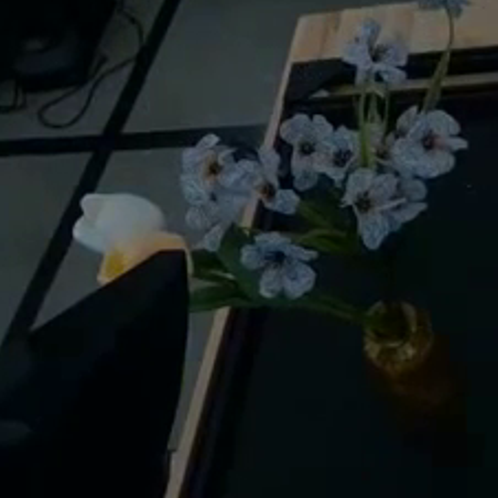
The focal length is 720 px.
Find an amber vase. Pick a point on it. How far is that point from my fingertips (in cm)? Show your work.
Where the fingertips would meet: at (361, 290), depth ≈ 11.0 cm
Amber vase: at (406, 353), depth ≈ 48.8 cm
Forward = object depth - fingertip depth = 48.8 - 11.0 = 37.8 cm
Right of the fingertips ≈ 6.6 cm
Down from the fingertips ≈ 11.0 cm
Distance = √(forward² + right² + down²) = √(37.8² + 6.6² + 11.0²) = 39.9 cm
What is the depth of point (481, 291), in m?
0.59
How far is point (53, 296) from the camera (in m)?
1.87
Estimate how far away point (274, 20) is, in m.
2.38
